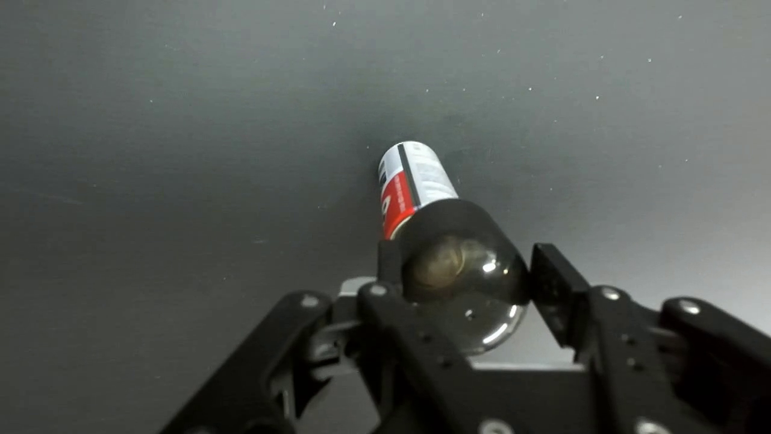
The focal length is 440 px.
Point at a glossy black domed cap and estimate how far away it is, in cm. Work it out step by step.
Position in the image: (464, 270)
Opposite edges: (411, 219), (515, 328)
Apparent size = √((515 - 411)² + (328 - 219)²) = 151 px
True size ≈ 5.9 cm
Distance from the camera = focal length · true size / apparent size = 440 · 5.9 / 151 = 17.2 cm
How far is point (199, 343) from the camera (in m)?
0.444
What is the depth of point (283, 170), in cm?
37.2
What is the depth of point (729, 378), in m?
0.107
